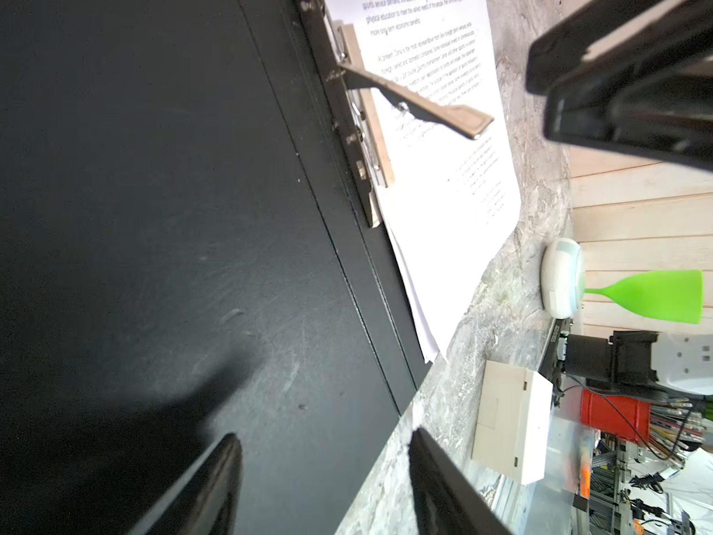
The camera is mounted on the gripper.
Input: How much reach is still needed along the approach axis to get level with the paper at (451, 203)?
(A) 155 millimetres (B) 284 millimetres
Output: (A)
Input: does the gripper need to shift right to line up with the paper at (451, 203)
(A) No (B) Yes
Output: (B)
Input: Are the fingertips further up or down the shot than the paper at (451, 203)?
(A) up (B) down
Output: (B)
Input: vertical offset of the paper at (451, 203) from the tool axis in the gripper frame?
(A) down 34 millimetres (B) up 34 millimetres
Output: (B)
